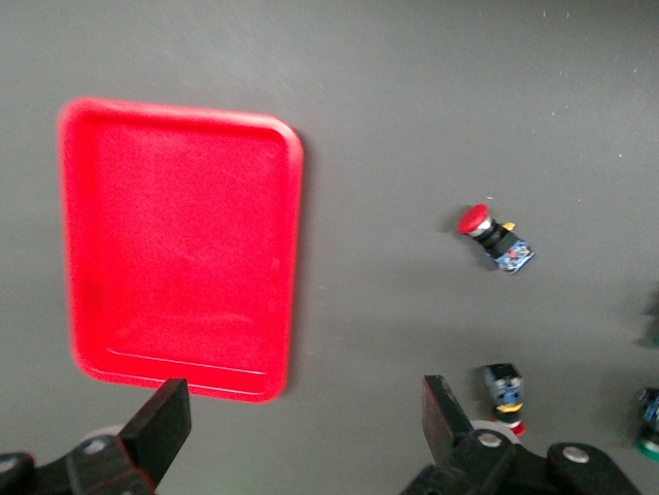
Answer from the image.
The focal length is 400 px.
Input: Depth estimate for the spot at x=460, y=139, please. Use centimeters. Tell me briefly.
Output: It's 42.5 centimetres away.
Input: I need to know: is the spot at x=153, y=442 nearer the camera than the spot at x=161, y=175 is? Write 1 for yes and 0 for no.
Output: 1
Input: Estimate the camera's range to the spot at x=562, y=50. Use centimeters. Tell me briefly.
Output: Around 39.8 centimetres.
